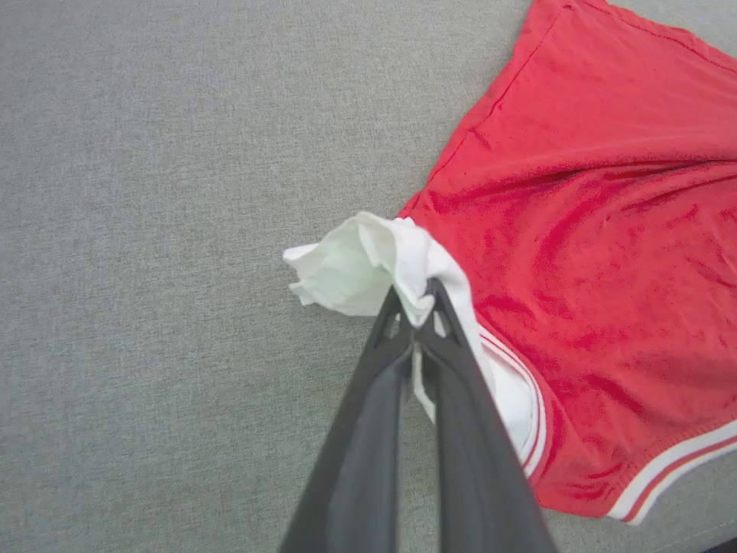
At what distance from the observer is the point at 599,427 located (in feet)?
0.567

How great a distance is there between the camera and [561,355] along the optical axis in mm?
181

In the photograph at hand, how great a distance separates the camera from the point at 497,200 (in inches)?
8.40

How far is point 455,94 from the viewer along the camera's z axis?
24.3 cm

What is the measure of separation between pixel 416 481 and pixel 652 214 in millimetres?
207

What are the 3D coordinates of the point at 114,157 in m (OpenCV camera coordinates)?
(-0.148, -0.070, 0.227)

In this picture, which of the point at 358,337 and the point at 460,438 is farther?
the point at 358,337

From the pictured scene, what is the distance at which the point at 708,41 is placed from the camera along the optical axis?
0.918 ft

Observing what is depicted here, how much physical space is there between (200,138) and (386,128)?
112 millimetres

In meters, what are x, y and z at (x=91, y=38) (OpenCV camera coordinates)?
(-0.193, -0.166, 0.264)

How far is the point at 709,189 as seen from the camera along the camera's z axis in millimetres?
216

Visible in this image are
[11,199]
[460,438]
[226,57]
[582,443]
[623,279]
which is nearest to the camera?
[460,438]

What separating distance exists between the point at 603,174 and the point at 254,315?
21.9cm

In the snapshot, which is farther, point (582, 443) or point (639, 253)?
point (639, 253)

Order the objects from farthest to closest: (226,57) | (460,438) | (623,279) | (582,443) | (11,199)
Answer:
(226,57) → (11,199) → (623,279) → (582,443) → (460,438)

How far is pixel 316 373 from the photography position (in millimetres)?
191

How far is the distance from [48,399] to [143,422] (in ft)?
0.155

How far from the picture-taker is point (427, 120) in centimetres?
23.5

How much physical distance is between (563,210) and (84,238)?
26.8cm

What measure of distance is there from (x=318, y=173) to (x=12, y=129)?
194 mm

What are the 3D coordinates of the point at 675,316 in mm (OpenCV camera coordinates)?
(170, 23, 190)

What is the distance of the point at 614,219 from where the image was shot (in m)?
0.210

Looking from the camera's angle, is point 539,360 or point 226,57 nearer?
point 539,360
